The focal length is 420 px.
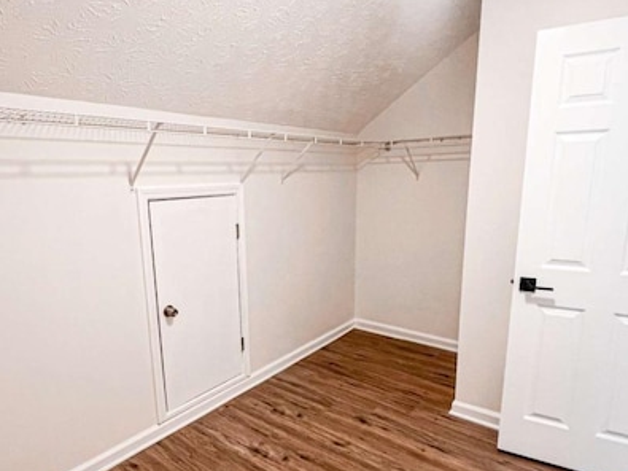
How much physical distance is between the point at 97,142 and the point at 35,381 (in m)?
1.14

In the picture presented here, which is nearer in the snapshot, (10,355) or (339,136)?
(10,355)

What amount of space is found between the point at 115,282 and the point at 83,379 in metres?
0.50

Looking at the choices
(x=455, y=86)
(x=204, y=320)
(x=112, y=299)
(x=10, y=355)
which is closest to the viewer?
(x=10, y=355)

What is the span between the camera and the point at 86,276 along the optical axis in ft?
6.45

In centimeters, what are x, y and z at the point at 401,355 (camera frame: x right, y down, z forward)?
(73, 103, 356)

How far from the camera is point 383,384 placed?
3.05m

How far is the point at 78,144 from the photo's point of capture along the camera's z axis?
1900 mm

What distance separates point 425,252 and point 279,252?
136cm

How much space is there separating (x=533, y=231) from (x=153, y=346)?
209cm

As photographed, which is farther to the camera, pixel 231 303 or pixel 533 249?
pixel 231 303

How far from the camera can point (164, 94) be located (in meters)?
2.10

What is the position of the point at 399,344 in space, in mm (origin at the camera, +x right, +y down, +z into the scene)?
(765, 1002, 3809)

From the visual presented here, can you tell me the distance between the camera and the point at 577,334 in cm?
208

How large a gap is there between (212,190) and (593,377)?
88.2 inches

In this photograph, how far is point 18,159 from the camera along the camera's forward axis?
5.58 ft

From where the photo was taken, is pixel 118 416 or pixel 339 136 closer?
pixel 118 416

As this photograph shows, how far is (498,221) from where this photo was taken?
244 cm

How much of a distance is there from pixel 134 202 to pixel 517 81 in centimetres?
209

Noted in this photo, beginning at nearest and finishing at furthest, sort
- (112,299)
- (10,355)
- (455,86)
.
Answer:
1. (10,355)
2. (112,299)
3. (455,86)

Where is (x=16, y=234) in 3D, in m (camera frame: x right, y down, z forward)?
(-1.26, 0.00, 1.71)

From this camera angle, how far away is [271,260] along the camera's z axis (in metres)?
3.10

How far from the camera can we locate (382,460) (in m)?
2.19
